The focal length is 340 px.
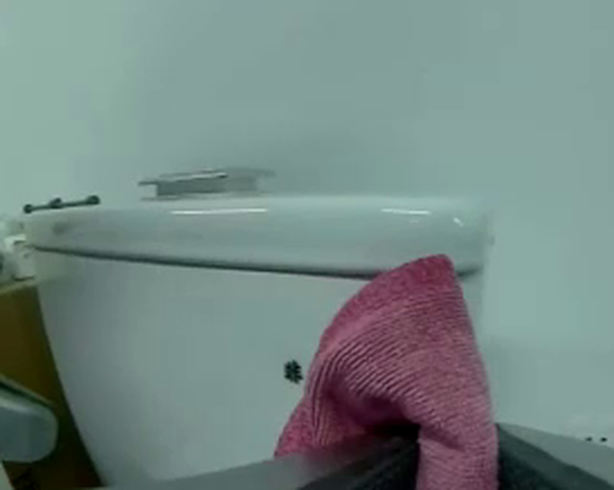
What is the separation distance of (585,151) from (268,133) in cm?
32.9

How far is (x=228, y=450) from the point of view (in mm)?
176

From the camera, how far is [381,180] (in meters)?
0.325

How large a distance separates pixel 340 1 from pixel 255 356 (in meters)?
0.360

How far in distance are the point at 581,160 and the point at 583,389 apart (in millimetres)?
229

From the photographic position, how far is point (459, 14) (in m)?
0.264

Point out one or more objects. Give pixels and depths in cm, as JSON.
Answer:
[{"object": "pink cloth", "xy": [455, 479], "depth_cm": 7.0}, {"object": "tank", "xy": [194, 306], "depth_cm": 16.5}]

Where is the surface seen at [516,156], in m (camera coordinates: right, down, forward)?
(0.174, -0.082, 0.250)

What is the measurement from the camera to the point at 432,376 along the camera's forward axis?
0.083m

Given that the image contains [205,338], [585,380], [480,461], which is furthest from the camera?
[585,380]

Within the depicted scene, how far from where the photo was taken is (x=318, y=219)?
0.408 ft

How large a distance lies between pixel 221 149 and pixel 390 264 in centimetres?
37.4

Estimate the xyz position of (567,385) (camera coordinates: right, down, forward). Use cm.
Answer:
(24.0, 14.3, 24.5)

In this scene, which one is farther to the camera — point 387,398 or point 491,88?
point 491,88

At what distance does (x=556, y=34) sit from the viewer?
0.216 m

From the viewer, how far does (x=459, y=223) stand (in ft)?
0.342

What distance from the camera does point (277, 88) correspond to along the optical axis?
384 mm

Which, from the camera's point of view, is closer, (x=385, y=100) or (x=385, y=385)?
(x=385, y=385)
